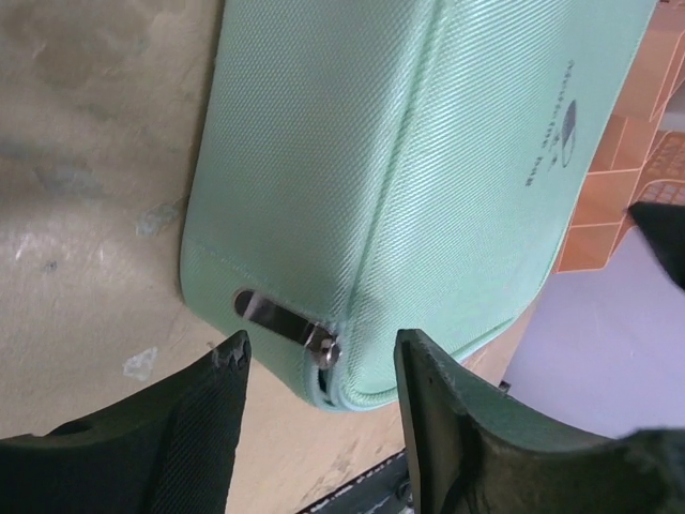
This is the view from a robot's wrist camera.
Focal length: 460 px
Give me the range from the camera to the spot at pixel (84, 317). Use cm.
I'd say 17.9 centimetres.

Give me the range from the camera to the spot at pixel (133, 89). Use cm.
I'd say 15.9 centimetres.

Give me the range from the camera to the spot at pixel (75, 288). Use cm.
I'd say 17.2 centimetres.

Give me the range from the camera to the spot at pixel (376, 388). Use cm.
I'd say 17.9 centimetres.

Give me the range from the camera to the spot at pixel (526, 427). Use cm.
I'd say 7.6 centimetres.

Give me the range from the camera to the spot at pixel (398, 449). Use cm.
I'd say 54.7 centimetres.

